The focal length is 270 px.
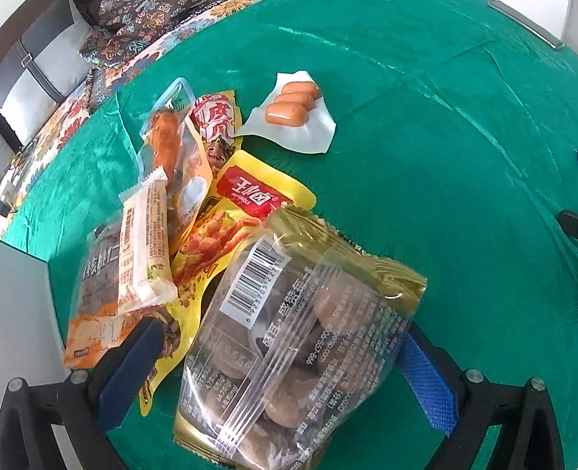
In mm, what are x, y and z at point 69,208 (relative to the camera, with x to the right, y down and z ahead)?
(-266, -34, 242)

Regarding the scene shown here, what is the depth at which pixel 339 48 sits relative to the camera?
22.8 cm

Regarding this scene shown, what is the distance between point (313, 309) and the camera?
0.090m

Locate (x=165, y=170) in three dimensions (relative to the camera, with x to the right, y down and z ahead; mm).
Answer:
(-89, -48, 176)

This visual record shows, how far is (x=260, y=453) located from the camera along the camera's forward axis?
7.5 centimetres

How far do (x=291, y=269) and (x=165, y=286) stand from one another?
6.6 centimetres

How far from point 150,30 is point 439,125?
2.819 feet

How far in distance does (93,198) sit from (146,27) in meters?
0.719

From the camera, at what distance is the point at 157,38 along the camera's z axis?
571 mm

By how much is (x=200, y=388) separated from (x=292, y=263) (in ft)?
0.200

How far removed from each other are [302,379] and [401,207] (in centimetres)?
11.6

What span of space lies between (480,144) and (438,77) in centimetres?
8.3

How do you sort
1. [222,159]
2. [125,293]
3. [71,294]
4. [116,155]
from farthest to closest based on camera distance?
[116,155] → [71,294] → [222,159] → [125,293]

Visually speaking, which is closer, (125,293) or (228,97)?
(125,293)

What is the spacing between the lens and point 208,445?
0.081 m

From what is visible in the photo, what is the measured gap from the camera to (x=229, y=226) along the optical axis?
130mm

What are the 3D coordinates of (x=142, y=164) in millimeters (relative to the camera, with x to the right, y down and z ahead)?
(-135, -66, 214)

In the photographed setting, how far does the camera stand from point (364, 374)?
85mm

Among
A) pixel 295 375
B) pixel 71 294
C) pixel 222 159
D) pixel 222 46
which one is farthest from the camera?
pixel 222 46

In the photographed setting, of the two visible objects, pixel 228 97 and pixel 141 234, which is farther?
pixel 228 97

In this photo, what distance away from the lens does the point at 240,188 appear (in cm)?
14.4

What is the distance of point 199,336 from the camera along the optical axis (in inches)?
3.74
